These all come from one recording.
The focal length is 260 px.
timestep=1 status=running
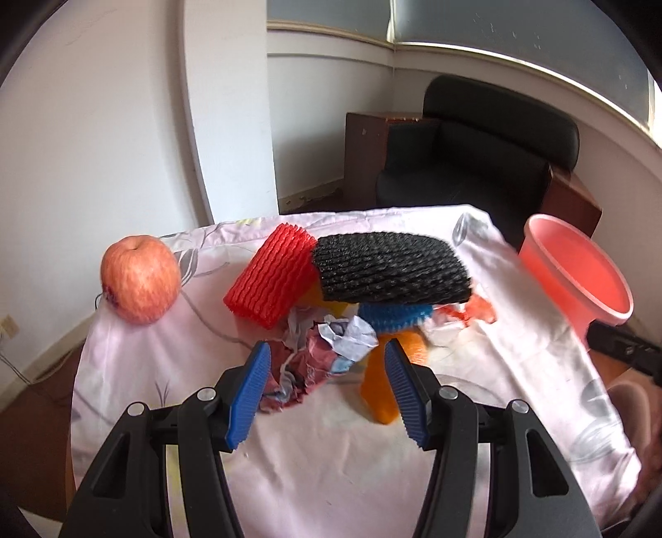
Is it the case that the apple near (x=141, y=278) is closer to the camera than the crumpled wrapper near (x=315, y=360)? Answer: No.
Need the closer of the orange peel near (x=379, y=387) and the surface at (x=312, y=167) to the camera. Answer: The orange peel near (x=379, y=387) sits closer.
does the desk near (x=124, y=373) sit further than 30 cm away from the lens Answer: No.
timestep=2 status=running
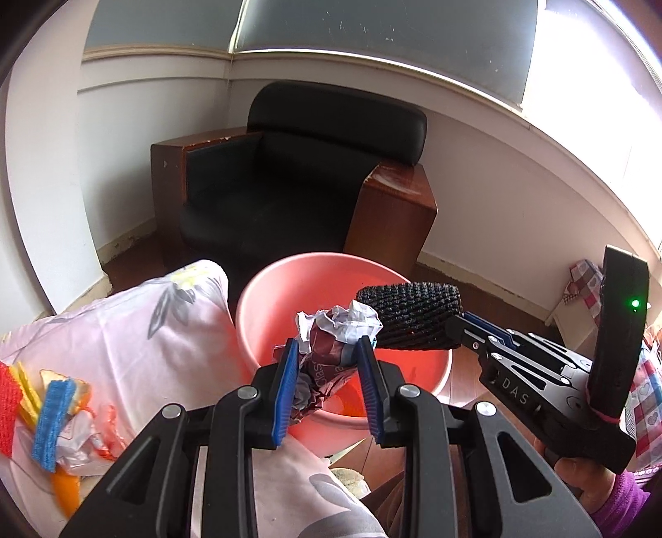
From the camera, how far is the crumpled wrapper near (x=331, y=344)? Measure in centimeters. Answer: The camera is 12.0 cm from the crumpled wrapper near (x=331, y=344).
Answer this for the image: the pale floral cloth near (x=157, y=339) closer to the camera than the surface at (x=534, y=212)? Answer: Yes.
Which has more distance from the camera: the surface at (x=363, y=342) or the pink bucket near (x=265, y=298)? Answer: The pink bucket near (x=265, y=298), it's more distant.
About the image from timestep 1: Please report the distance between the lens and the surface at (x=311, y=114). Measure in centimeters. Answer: It's about 106.3 cm away.
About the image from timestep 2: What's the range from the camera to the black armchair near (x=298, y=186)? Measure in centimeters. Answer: It's roughly 96.9 cm from the lens.
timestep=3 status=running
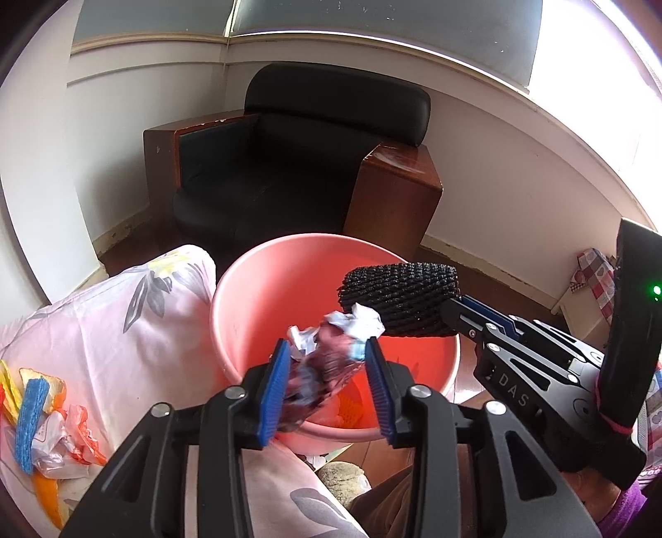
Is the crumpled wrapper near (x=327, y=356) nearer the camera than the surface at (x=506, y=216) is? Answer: Yes.
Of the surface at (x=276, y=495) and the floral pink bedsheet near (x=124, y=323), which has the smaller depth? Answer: The closer one is the surface at (x=276, y=495).
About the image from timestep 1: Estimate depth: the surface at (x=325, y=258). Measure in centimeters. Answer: Estimated at 15.5 cm.
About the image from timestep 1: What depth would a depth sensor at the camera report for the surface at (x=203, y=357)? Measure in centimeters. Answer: Looks like 17.6 cm.
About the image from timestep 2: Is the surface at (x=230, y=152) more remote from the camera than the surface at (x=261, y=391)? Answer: Yes.
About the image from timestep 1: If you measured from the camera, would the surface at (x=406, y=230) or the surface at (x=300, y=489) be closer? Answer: Looks like the surface at (x=300, y=489).
